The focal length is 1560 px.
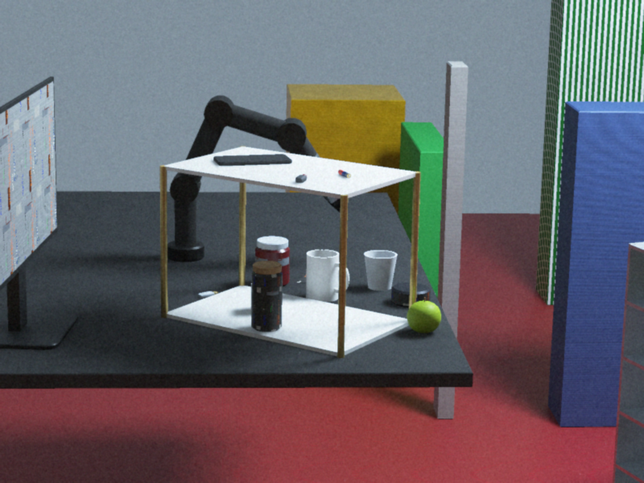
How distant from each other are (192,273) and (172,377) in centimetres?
71.0

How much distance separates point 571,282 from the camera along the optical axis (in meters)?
4.90

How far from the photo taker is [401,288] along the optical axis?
3386 millimetres

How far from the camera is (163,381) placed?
2922mm

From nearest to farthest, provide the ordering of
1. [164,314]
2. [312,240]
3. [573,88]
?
[164,314], [312,240], [573,88]

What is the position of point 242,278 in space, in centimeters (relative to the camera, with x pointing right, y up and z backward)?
(-17.7, -8.2, -347.6)

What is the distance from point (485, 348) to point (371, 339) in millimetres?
2730

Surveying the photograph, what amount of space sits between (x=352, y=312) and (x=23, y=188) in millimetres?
736

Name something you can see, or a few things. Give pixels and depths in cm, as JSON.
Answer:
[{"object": "jar", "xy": [266, 296], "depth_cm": 312.7}, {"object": "phone", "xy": [252, 159], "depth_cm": 322.6}]

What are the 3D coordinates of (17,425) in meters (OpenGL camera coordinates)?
(-0.967, -0.584, -4.946)

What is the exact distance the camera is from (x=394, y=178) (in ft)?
10.21

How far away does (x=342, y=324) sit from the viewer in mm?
3008

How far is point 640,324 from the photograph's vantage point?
4211mm

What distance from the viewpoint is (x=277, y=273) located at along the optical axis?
3.13 meters

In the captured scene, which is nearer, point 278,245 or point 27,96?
point 27,96

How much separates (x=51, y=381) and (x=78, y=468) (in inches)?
69.65

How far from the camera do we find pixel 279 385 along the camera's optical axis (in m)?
2.94

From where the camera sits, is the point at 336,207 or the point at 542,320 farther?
the point at 542,320
